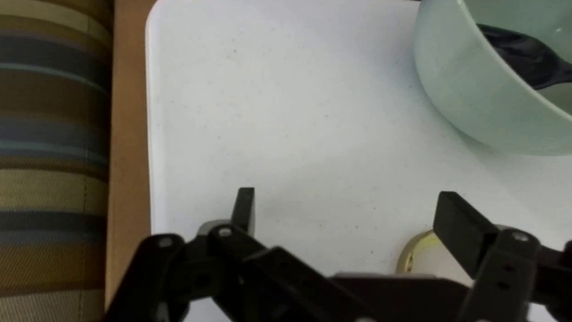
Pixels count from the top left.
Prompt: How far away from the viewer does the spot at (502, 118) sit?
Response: approx. 0.166 meters

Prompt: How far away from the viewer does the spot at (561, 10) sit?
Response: approx. 0.228 meters

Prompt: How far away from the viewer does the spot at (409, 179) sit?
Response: approx. 0.208 meters

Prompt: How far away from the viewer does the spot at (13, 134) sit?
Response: approx. 0.195 meters

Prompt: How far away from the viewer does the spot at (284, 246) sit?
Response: approx. 0.172 meters

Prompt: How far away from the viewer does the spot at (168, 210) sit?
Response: approx. 0.164 meters

